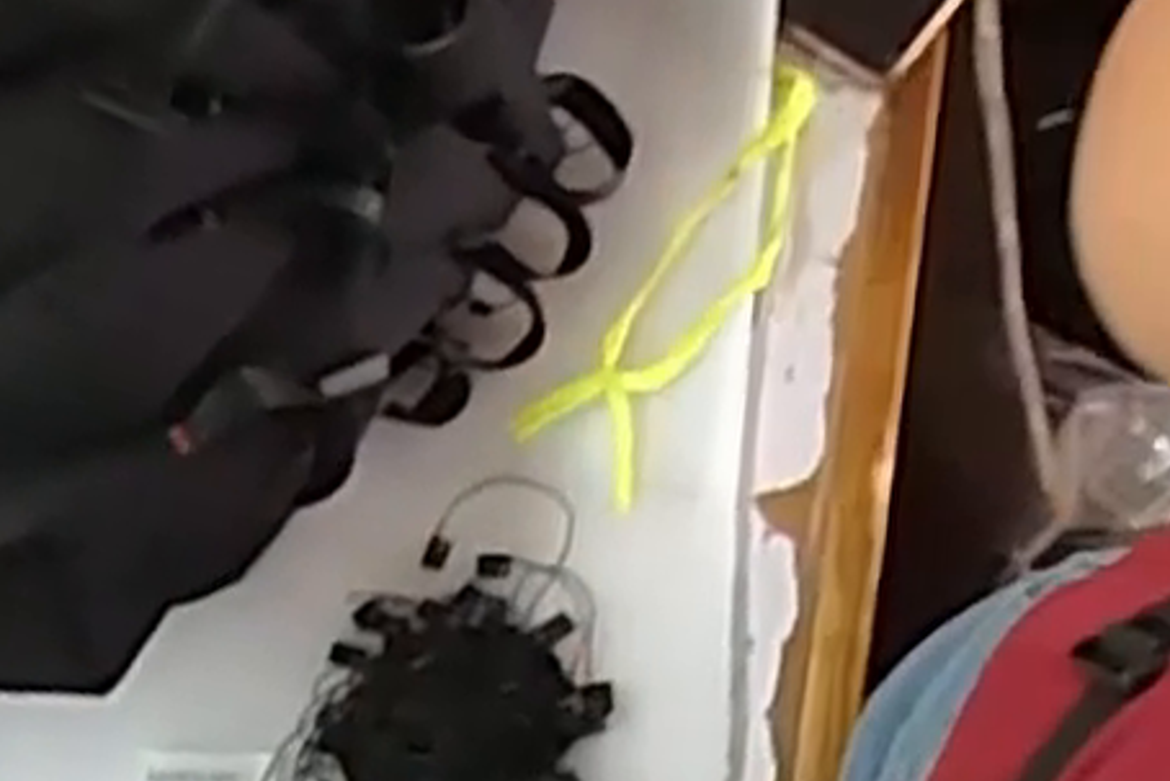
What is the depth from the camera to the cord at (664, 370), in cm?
58.6
